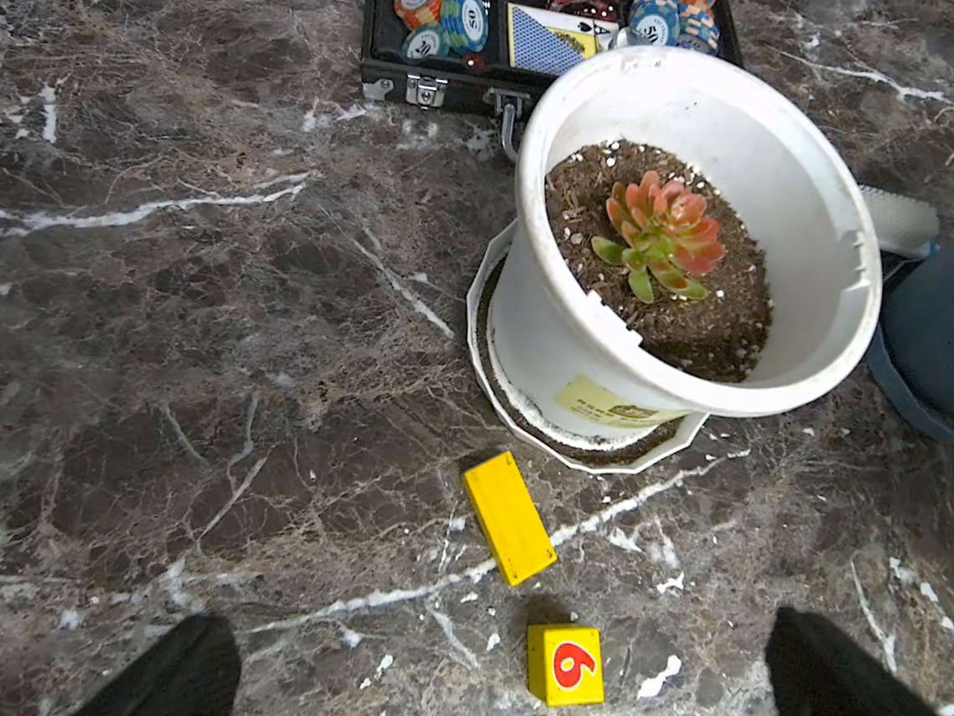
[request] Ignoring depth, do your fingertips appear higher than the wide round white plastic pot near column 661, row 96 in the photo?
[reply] nope
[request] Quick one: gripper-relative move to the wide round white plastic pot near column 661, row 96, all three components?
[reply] right by 3.2 inches, up by 2.2 inches, forward by 9.2 inches
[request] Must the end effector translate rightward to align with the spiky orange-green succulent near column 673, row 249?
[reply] yep
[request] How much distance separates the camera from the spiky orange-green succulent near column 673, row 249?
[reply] 10.4 inches
